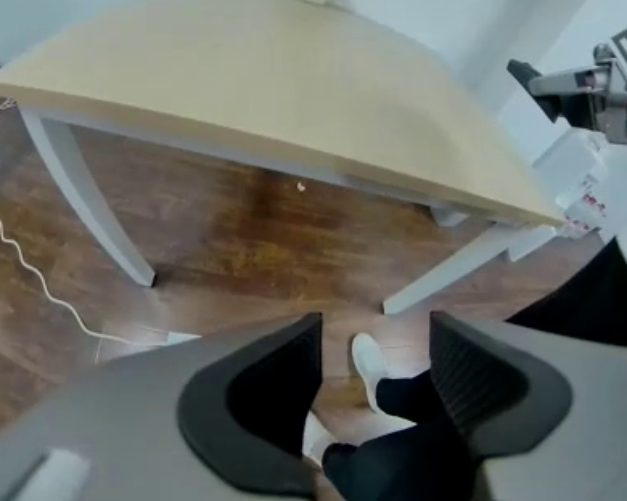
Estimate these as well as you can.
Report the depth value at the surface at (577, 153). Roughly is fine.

33 in

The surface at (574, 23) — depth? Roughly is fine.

13 in

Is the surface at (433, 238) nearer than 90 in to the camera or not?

Yes

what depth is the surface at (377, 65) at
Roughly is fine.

17 in

